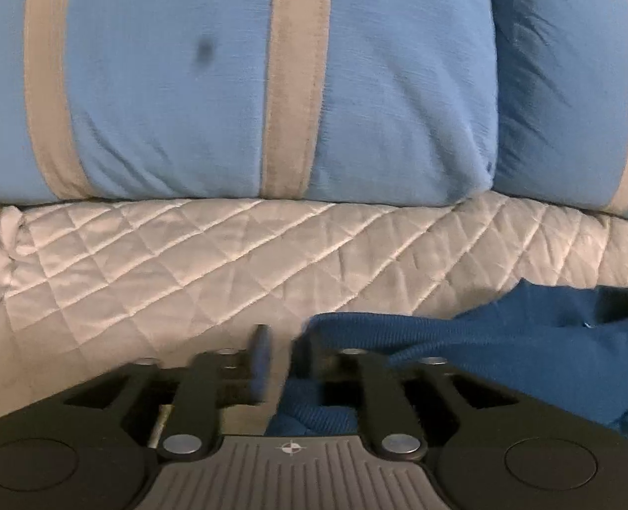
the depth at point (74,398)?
66mm
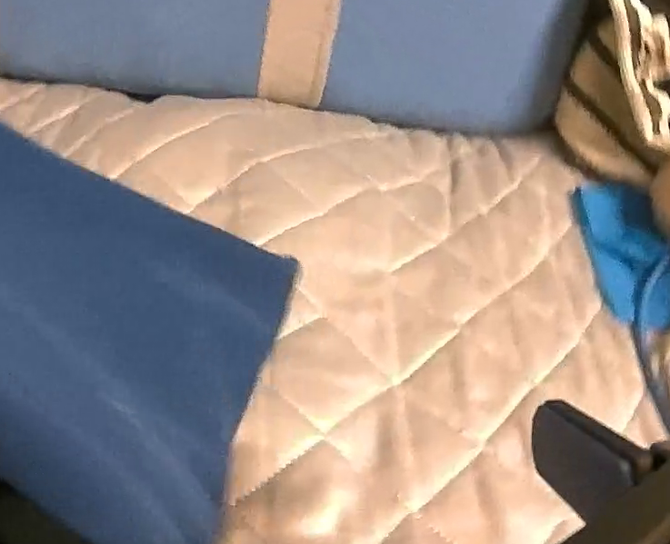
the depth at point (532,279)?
350mm
